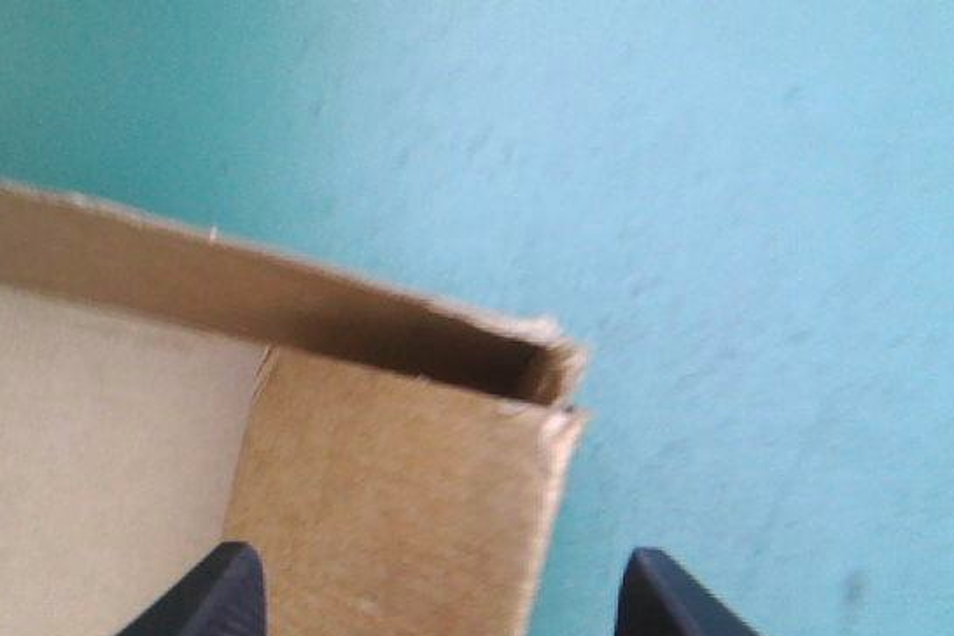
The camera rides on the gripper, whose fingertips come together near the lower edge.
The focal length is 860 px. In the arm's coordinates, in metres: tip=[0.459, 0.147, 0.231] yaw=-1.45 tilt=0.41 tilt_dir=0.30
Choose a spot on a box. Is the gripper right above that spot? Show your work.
Box: pixel (116, 389)
Going straight down, the gripper lands at: (456, 556)
Offset right in the picture ≈ -0.110 m
Offset up in the picture ≈ 0.033 m
Picture right, in the arm's axes = (cos(yaw), sin(yaw)) = (cos(-1.45), sin(-1.45)) = (0.121, -0.993)
Picture up, in the arm's axes = (-sin(yaw), cos(yaw)) = (0.993, 0.121)
Move = offset right × picture right + offset up × picture up = -0.110 × (0.121, -0.993) + 0.033 × (0.993, 0.121) = (0.019, 0.113) m
New position = tip + move = (0.459, 0.147) + (0.019, 0.113) = (0.478, 0.260) m
Length of the move = √(0.019² + 0.113²) = 0.115 m
Lined up (within 0.02 m)? 0.115 ≥ 0.02, so no
